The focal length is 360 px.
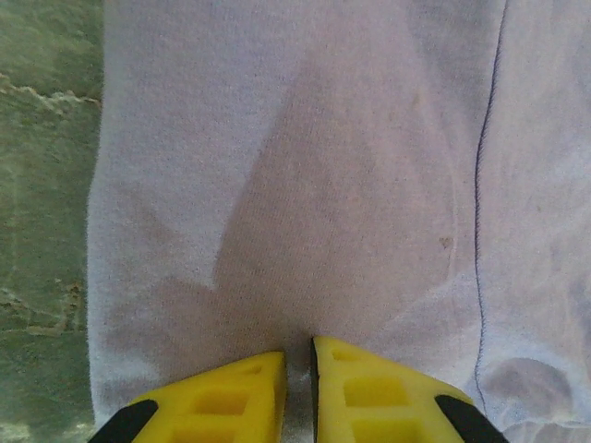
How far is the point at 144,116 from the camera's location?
0.224 ft

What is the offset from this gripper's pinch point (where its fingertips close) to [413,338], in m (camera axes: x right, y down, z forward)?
(0.035, 0.000, 0.014)

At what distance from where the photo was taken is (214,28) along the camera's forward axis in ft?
0.231

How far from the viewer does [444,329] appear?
0.366 ft

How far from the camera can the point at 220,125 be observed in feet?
0.245

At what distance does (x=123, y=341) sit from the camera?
74 mm

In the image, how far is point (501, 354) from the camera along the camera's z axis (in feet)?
0.426

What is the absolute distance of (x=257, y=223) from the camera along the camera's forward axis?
8.2cm

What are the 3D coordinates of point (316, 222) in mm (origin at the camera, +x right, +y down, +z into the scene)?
(6, 0, 88)

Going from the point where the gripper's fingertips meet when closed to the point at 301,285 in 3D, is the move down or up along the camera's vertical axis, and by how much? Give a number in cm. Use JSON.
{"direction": "up", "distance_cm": 1.9}

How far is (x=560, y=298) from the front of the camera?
0.452 feet

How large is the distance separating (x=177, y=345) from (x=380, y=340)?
0.056m

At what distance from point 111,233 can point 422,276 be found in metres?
0.082

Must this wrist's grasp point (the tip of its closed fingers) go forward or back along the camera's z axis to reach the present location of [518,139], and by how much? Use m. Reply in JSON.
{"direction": "forward", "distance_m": 0.019}

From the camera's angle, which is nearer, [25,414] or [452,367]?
[25,414]

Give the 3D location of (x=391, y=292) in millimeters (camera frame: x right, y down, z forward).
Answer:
(28, 20, 101)

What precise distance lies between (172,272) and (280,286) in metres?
0.025

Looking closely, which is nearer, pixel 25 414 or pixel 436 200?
pixel 25 414

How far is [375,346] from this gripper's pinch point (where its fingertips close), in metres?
0.024

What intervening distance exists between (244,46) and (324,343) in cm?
6.9

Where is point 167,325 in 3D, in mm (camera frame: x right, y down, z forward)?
(-26, 22, 76)

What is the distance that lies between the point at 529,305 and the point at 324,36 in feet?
0.383

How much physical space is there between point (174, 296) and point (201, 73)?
4.6cm

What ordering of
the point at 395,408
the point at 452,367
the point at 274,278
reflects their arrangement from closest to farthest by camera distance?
the point at 395,408 → the point at 274,278 → the point at 452,367

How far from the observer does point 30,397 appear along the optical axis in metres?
0.070

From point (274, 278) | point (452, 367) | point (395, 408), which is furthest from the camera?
point (452, 367)
